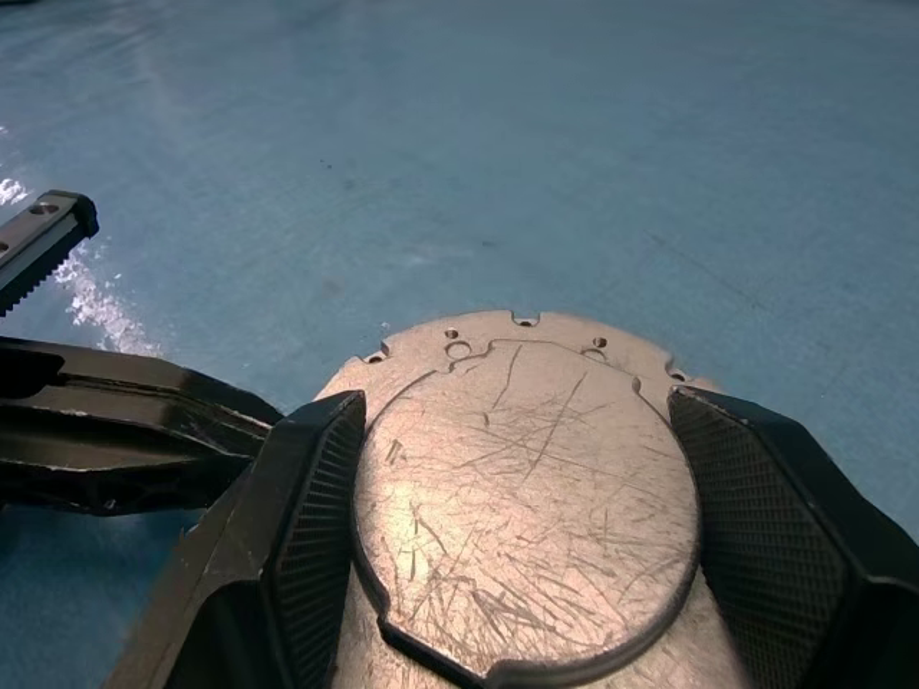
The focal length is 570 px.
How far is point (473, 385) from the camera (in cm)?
10.6
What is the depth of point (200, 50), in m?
0.41
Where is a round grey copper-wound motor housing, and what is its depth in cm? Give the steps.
Pixel: (527, 527)
Edges: (354, 511), (696, 496)
Apparent span = √((696 - 354)² + (511 - 496)²) = 342 px
True span ≈ 5.3 cm
Depth = focal length · true span / apparent span = 570 · 5.3 / 342 = 8.8 cm
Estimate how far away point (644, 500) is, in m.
0.09
